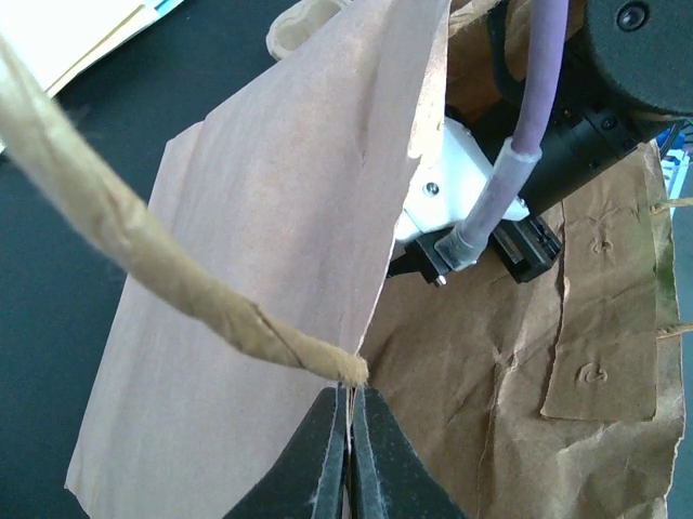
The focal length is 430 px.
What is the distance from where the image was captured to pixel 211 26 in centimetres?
51.3

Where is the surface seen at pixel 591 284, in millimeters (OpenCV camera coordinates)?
(147, 14, 255)

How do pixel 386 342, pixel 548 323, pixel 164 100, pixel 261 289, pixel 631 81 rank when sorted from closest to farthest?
1. pixel 631 81
2. pixel 261 289
3. pixel 548 323
4. pixel 386 342
5. pixel 164 100

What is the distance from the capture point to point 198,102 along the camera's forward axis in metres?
0.47

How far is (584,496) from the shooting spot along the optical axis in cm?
21.6

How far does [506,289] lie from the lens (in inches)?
10.84

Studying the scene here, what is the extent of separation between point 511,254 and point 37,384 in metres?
0.41

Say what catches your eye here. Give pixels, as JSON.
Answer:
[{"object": "twisted paper handle", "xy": [162, 254]}]

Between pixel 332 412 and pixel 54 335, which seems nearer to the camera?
pixel 332 412

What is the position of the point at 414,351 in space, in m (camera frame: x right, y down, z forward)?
(0.045, 0.061, 0.288)

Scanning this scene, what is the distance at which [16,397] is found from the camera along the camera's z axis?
372 mm

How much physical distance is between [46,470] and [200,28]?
0.49 metres

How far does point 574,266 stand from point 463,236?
0.16m

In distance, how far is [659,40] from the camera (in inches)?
3.90

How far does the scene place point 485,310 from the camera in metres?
0.28

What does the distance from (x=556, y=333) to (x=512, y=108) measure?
14.5cm

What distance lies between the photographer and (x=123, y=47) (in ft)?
1.68

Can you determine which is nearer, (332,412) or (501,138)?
(332,412)
